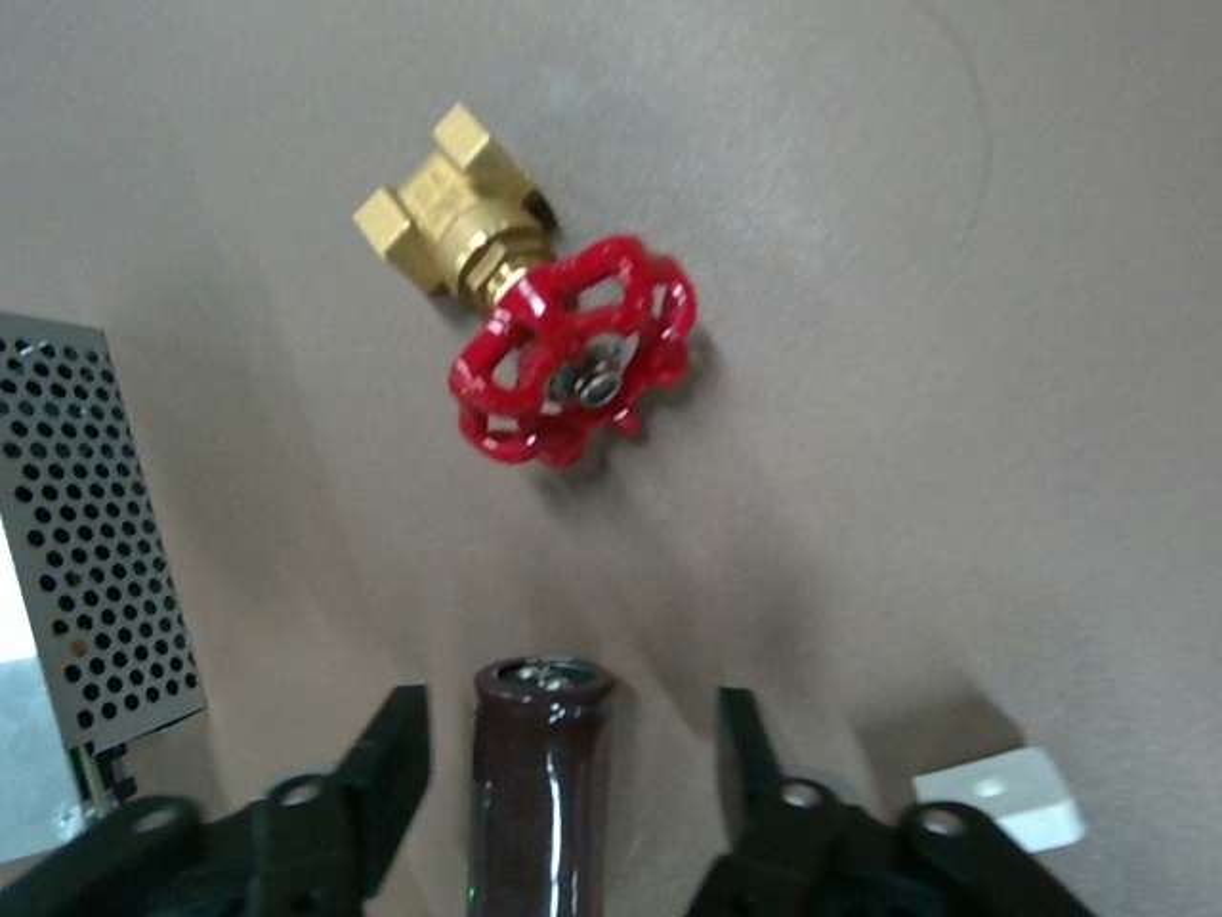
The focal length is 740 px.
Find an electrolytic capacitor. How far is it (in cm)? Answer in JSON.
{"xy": [543, 784], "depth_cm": 14.5}
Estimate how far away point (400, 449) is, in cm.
17.8
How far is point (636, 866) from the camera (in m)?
0.166
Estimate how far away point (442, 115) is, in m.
0.174
